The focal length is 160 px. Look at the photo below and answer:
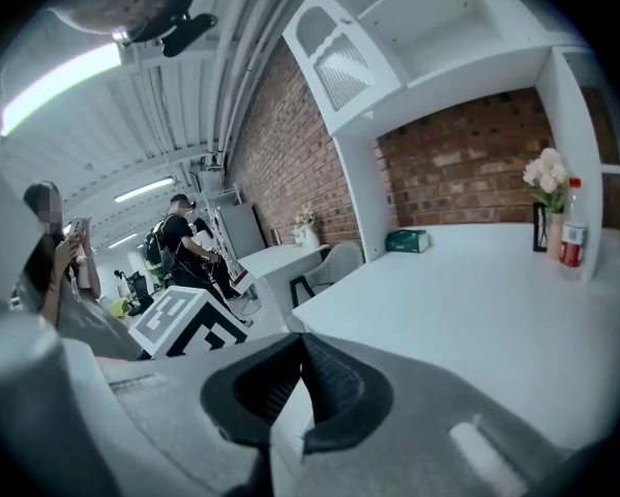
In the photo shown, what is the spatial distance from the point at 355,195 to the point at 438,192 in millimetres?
384

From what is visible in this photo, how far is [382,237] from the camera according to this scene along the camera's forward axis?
2.210ft

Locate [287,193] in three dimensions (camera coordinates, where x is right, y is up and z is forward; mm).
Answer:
(-227, 563, 1530)

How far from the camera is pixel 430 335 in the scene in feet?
0.72

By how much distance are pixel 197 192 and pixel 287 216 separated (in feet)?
11.69

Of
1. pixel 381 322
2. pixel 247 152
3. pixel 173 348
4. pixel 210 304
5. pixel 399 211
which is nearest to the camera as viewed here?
pixel 173 348

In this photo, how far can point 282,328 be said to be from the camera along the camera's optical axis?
4.702 feet

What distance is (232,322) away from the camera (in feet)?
0.40

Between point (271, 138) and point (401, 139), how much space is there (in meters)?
1.28

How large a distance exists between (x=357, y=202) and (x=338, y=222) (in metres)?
0.55

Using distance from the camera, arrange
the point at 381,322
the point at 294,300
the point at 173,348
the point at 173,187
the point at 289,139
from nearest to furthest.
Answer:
the point at 173,348 → the point at 381,322 → the point at 294,300 → the point at 289,139 → the point at 173,187

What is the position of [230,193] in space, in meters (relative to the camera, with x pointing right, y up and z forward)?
(-1.502, 1.067, 2.689)

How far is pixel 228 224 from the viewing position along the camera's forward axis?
220.5cm

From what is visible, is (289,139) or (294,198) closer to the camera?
(289,139)

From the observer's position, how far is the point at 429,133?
18.98 inches

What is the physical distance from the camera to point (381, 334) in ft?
0.87

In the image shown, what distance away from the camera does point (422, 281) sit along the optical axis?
383mm

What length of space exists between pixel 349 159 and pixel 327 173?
0.51 metres

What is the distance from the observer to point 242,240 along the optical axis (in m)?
2.35

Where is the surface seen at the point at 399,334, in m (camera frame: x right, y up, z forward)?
(0.170, -0.161, 0.250)

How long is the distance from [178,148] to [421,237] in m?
3.62

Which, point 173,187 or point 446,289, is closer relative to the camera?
point 446,289

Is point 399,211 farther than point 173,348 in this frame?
Yes
